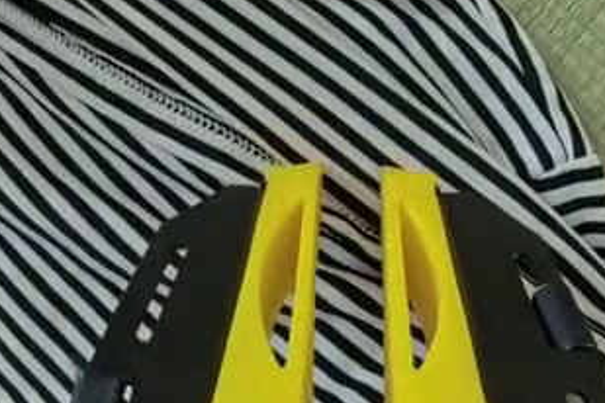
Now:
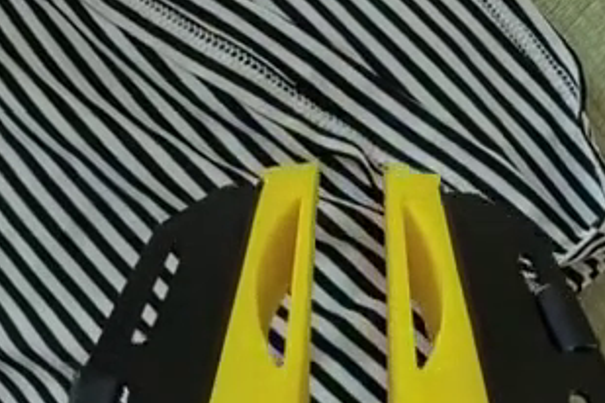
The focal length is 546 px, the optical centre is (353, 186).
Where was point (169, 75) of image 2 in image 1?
[136, 146]
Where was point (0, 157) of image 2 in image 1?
out of view
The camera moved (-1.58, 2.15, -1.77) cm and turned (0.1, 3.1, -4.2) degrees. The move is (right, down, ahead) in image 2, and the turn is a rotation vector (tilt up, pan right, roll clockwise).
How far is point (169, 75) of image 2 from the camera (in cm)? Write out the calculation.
In image 1: (136, 146)
Lens distortion: too large to triangulate
Estimated depth ≈ 19.3 cm
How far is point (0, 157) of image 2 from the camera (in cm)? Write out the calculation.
In image 1: out of view, so can't triangulate
Estimated depth ≈ 18.6 cm
